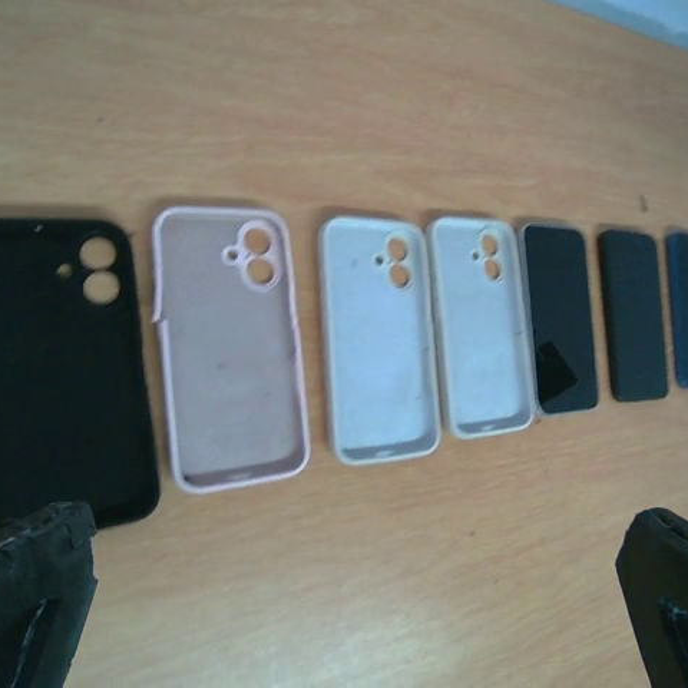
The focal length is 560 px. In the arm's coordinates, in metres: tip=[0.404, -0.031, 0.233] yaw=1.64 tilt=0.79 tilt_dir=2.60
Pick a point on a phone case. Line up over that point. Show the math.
Phone case: pixel (225, 311)
Spot straight below the gripper: (143, 467)
Error right in the image ≈ 0.037 m
Error up in the image ≈ 0.084 m
Image right, in the arm's axes = (cos(yaw), sin(yaw)) = (cos(1.64), sin(1.64)) = (-0.069, 0.998)
Image up, in the arm's axes = (-sin(yaw), cos(yaw)) = (-0.998, -0.069)
Move = error right × image right + error up × image up = 0.037 × (-0.069, 0.998) + 0.084 × (-0.998, -0.069) = (-0.086, 0.031) m
New position = tip + move = (0.404, -0.031) + (-0.086, 0.031) = (0.318, 0.000) m
Distance to move = √((-0.086)² + 0.031²) = 0.091 m
Lined up before the move (within 0.02 m)? 0.091 ≥ 0.02, so no
